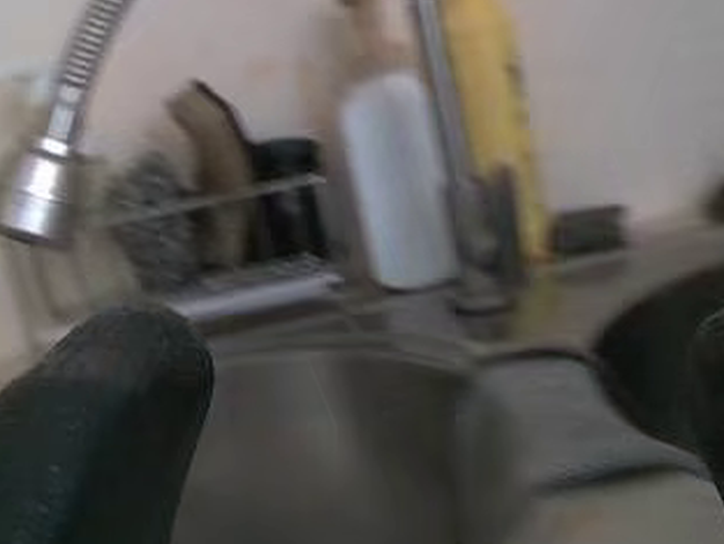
### I'd like to know which is nearer the camera: point column 704, row 179 or point column 491, row 346.
A: point column 704, row 179
B: point column 491, row 346
B: point column 491, row 346

### Depth of point column 357, row 190 from the viewer?
A: 15.6 inches
B: 22.5 inches
B: 22.5 inches

### Quick one: depth of point column 422, row 146?
A: 11.5 inches
B: 78.6 inches
C: 41.4 inches
D: 21.8 inches
D: 21.8 inches

### How far into the scene is point column 380, row 371, counting from the camera?
A: 19.9 inches
B: 12.8 inches
A: 19.9 inches

